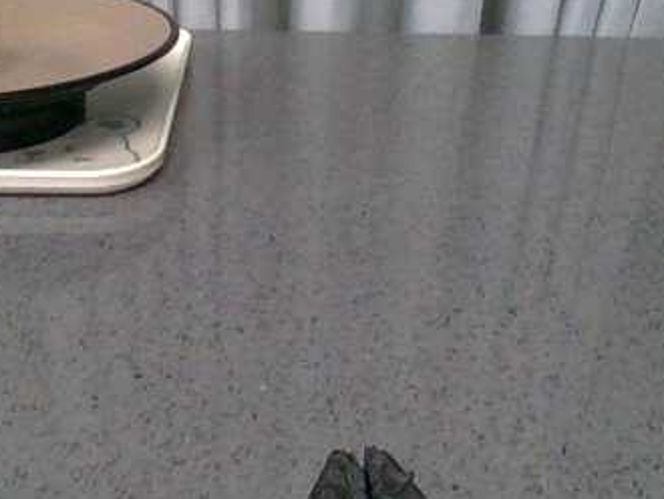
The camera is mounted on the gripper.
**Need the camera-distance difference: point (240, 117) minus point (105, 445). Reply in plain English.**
By about 25 cm.

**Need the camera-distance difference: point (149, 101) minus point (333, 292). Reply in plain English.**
By about 17 cm.

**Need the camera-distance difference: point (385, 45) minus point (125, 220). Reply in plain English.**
By about 27 cm.

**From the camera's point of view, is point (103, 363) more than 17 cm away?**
Yes.

